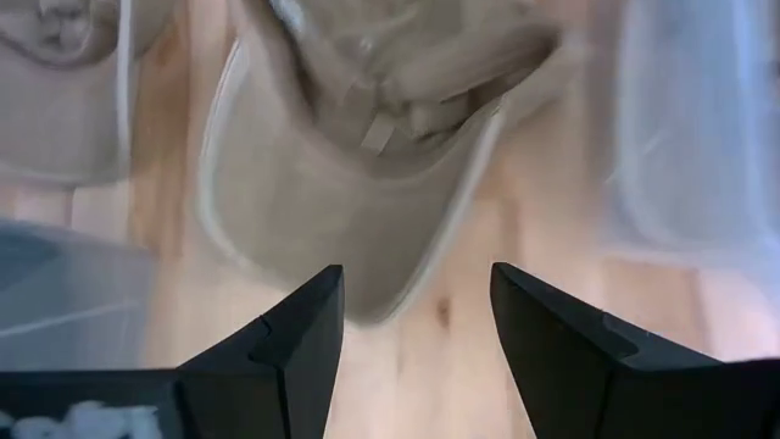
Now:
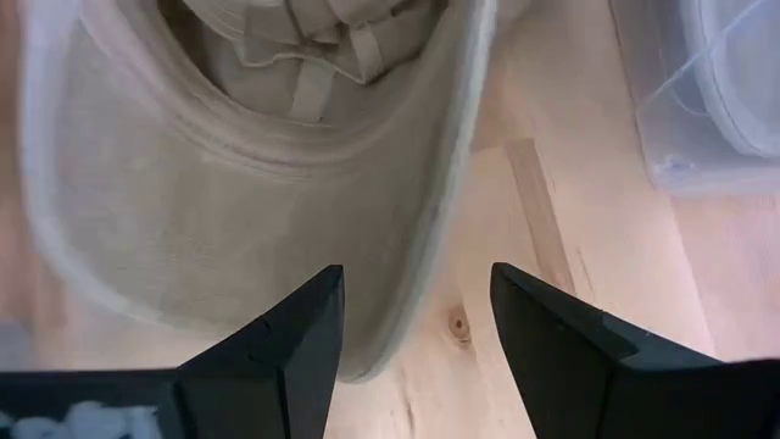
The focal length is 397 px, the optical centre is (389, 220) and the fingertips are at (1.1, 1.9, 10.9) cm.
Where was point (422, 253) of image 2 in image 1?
[432, 257]
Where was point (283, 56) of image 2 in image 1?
[364, 113]
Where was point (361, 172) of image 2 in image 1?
[401, 197]
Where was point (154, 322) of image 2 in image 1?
[248, 265]
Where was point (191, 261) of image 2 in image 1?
[277, 235]
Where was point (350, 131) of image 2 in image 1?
[398, 169]
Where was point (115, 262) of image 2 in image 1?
[234, 223]
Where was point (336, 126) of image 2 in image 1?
[390, 161]
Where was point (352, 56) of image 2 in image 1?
[409, 122]
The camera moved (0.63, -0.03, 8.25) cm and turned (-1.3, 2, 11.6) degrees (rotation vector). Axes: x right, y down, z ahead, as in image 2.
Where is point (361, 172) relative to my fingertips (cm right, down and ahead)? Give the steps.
Match in image 1: (401, 197)
Lens distortion: small
Without the rotation = (401, 197) rotated by (1.3, -2, -11.6) degrees = (381, 187)
Disparity in x = 381 - 361 = 20 px
Pixels from centre = 381 - 389 = -8 px
Depth = (focal length × move right - pixels from centre × move ahead) / disparity = (397 × 0.63 - (-8) × 8.25) / 20 = (250.11 - (-66)) / 20 = 316.11 / 20 = 15.8 cm
Right of the camera = (x - centre x) × depth / focal length = (361 - 389) × 15.8 / 397 = -1.1 cm
Down from the camera = (y - centre y) × depth / focal length = (172 - 220) × 15.8 / 397 = -1.9 cm
From the fingertips = (right, down, depth) - fingertips = (-1.1, -1.9, 15.8) - (1.1, 1.9, 10.9) = (-2.2, -3.8, 4.9) cm
Would closing now pinch that exact spot? no
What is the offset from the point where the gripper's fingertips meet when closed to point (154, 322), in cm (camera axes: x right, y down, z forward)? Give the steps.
Match in image 1: (248, 265)
Lens distortion: small
Without the rotation = (248, 265) rotated by (1.3, -2, -11.6) degrees = (244, 286)
Disparity in x = 244 - 154 = 90 px
Pixels from centre = 244 - 389 = -145 px
Depth = (focal length × move right - pixels from centre × move ahead) / disparity = (397 × 0.63 - (-145) × 8.25) / 90 = (250.11 - (-1196.25)) / 90 = 1446.36 / 90 = 16.1 cm
Right of the camera = (x - centre x) × depth / focal length = (154 - 389) × 16.1 / 397 = -9.5 cm
Down from the camera = (y - centre y) × depth / focal length = (322 - 220) × 16.1 / 397 = 4.1 cm
From the fingertips = (right, down, depth) - fingertips = (-9.5, 4.1, 16.1) - (1.1, 1.9, 10.9) = (-10.6, 2.2, 5.2) cm
Would closing now pinch that exact spot? no
